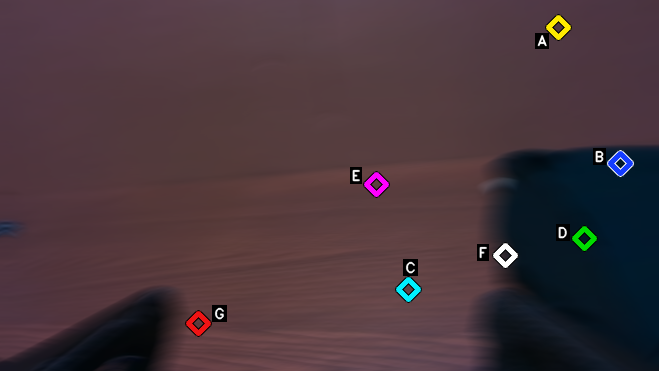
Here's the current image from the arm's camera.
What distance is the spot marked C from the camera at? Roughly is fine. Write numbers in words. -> Thirty-four centimetres.
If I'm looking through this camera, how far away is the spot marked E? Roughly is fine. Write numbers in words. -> Fifty-six centimetres.
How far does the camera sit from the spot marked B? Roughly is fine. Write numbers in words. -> Forty-five centimetres.
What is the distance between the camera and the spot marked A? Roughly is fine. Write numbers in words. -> Fifty centimetres.
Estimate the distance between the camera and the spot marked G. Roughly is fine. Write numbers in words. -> Thirty-four centimetres.
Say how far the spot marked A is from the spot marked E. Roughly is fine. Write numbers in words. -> Thirty-seven centimetres.
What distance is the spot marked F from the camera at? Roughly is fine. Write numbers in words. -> Thirty-five centimetres.
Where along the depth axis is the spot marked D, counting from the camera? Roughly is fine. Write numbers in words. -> Thirty-five centimetres.
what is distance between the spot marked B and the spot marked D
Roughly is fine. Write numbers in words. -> Eighteen centimetres.
